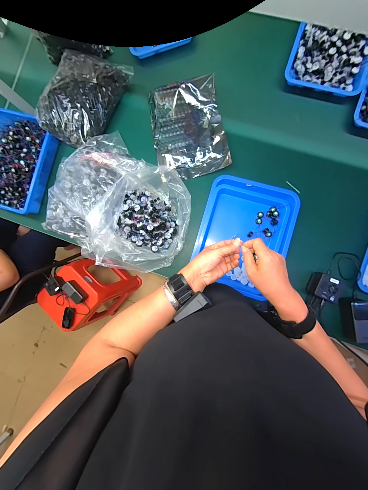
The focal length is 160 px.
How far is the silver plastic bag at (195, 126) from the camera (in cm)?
58.4
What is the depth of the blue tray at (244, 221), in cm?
57.0
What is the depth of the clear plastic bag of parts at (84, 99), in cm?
58.9
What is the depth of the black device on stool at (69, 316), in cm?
89.6
